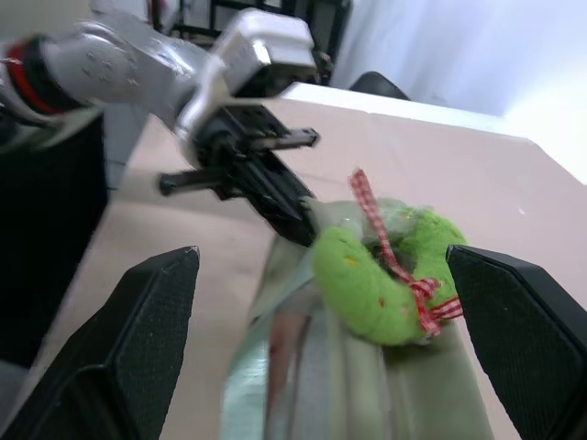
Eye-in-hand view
(1) What distance separates the point at <416, 302> from the camera in metres? Digits only.
Solution: 0.144
(2) Give me the depth of the point at <283, 241>. Answer in metres. Digits only.
Solution: 0.230
(3) Of the point at <181, 120> and the point at <110, 245>, which has the smaller depth?
Solution: point at <181, 120>
(4) If you measured from the camera, would the point at <36, 67> or the point at <210, 57> be closer?
Solution: point at <210, 57>
